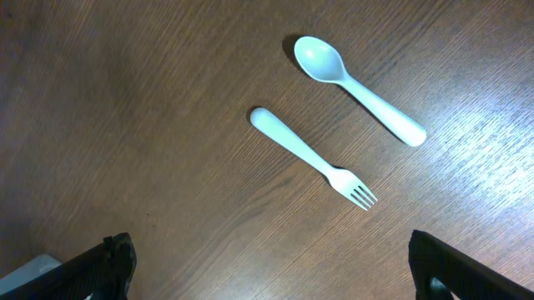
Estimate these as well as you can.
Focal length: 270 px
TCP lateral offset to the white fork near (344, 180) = right 8.5 centimetres
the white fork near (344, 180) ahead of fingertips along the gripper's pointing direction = 18.0 centimetres
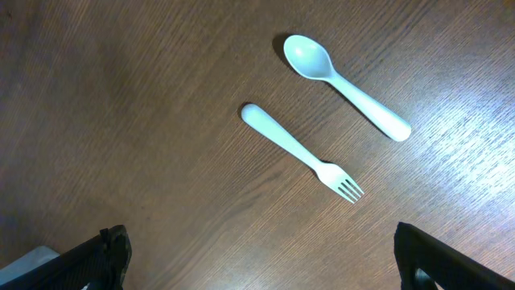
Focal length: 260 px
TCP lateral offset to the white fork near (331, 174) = right 8.5 centimetres
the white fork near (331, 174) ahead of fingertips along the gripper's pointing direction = 18.0 centimetres
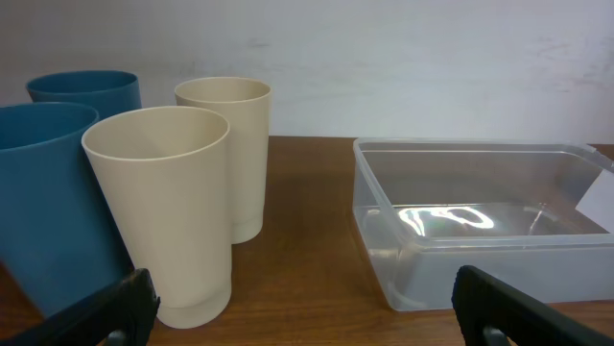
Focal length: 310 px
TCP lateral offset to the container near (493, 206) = right 27.0 centimetres
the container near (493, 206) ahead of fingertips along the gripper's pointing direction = 31.2 centimetres
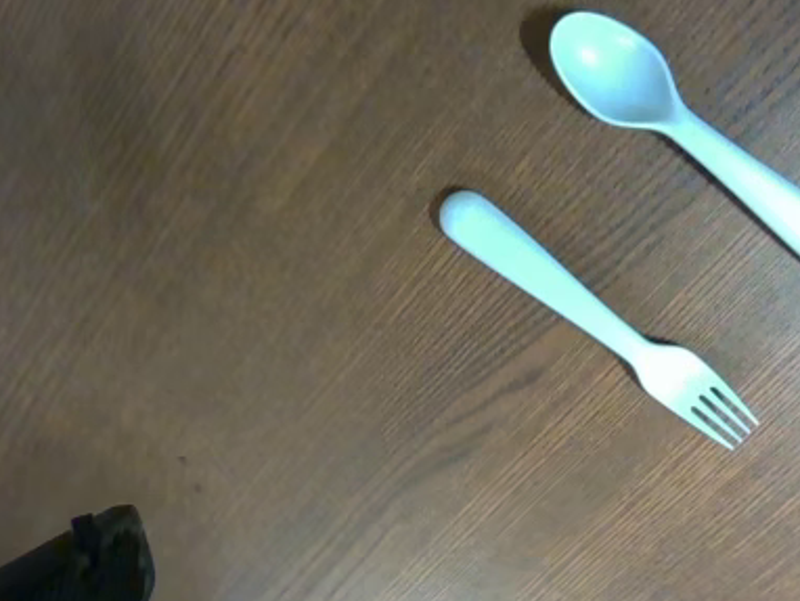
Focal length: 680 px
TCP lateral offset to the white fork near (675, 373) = right 8.5 centimetres
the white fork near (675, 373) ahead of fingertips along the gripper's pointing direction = 18.1 centimetres
